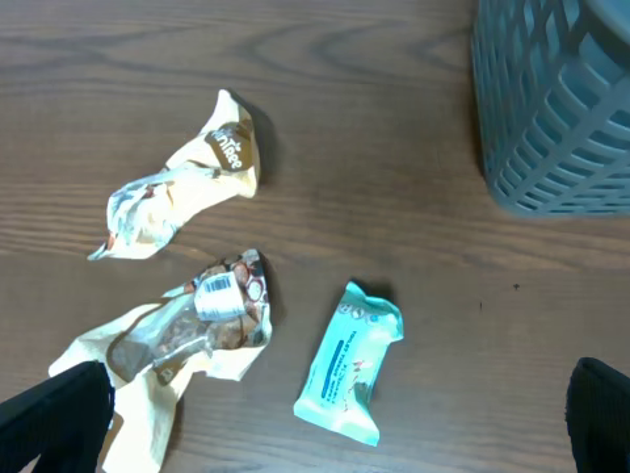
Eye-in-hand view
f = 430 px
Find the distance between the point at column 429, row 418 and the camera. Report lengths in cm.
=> Approximately 37.0cm.
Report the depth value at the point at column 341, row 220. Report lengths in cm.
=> Approximately 42.8cm.
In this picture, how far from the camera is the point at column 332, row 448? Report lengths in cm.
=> Approximately 36.8cm.
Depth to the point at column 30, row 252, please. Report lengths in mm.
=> Approximately 441mm.
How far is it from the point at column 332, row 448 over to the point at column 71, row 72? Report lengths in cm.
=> Approximately 50.7cm.
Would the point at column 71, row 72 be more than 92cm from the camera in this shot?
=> No.
